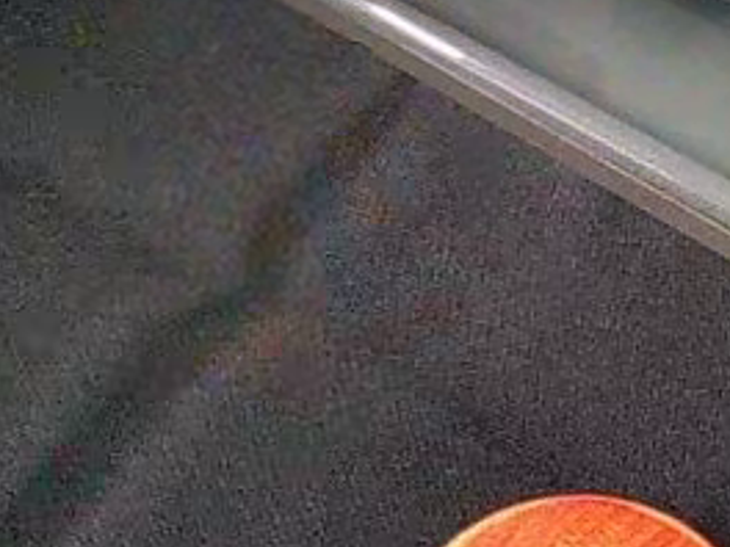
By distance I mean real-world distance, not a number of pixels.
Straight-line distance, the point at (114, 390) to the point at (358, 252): 0.055 metres.
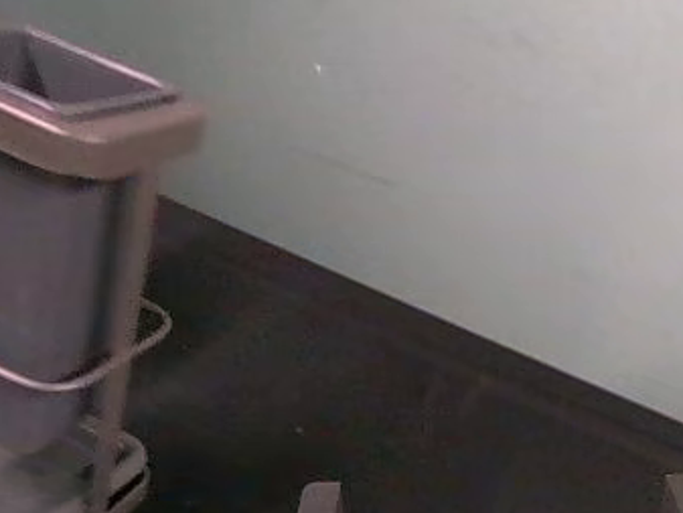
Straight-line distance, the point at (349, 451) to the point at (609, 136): 0.451 metres.
